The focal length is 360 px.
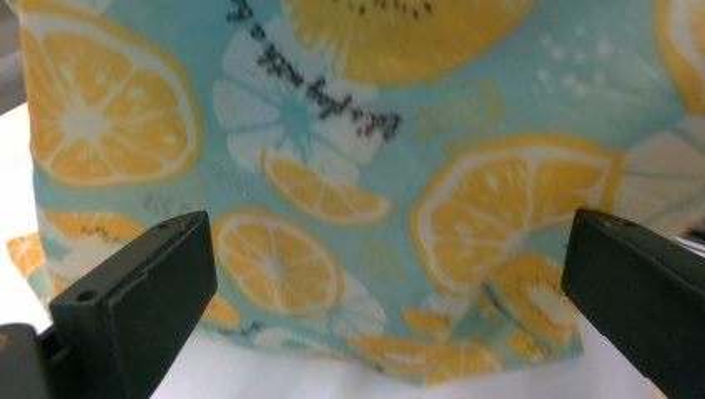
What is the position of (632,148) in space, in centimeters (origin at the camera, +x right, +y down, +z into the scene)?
(6.1, -1.1, 7.8)

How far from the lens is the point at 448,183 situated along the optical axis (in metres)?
0.09

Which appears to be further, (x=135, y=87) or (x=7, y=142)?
(x=7, y=142)

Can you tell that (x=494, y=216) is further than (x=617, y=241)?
Yes

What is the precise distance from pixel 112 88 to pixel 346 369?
17.3 centimetres

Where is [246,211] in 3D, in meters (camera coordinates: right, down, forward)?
(-0.032, 0.004, 0.110)

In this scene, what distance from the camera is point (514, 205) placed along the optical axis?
0.09 m

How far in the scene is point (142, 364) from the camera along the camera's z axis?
0.06 meters

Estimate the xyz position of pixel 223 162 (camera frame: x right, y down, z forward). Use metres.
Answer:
(-0.036, -0.011, 0.101)

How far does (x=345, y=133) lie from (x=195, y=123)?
4.1 cm

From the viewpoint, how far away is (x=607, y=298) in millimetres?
72

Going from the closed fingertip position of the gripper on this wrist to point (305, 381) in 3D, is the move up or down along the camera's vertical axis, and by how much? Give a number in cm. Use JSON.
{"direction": "down", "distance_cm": 9.2}

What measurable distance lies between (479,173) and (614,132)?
0.095 ft

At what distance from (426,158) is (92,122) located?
0.09 m

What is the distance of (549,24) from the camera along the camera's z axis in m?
0.07

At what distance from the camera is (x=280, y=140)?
0.10 m

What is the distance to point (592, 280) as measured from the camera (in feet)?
0.25

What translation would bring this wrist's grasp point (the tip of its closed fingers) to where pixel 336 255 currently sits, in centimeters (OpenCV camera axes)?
(-1.5, 1.0, 0.2)

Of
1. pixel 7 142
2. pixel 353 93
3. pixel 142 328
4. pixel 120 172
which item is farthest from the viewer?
pixel 7 142

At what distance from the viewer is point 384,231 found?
0.342 ft

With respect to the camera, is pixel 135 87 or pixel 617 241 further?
pixel 135 87

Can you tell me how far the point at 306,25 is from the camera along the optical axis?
86 mm

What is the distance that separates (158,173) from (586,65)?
112 mm

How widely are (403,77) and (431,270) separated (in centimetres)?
5.7

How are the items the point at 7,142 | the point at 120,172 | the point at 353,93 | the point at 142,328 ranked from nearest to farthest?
the point at 142,328 < the point at 353,93 < the point at 120,172 < the point at 7,142

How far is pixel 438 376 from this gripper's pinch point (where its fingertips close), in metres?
0.12

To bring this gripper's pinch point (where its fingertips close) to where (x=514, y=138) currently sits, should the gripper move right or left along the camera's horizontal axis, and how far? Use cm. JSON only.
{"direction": "right", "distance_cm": 2.7}
